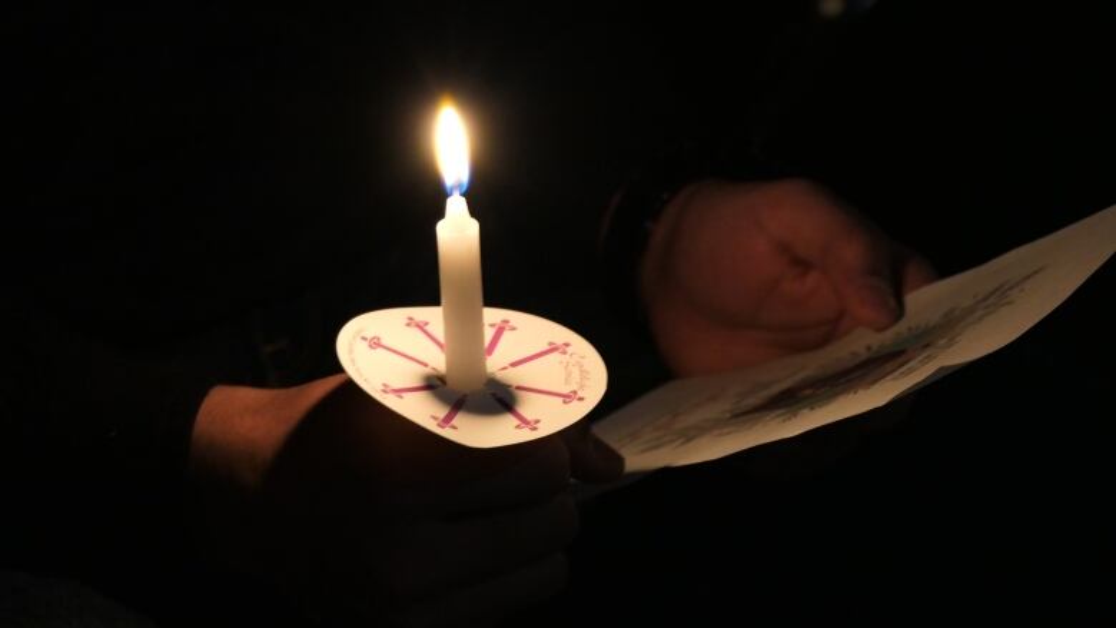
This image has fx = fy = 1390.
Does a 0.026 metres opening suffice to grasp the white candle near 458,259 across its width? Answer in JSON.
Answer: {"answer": true}
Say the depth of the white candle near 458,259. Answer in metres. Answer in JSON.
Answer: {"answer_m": 0.409}
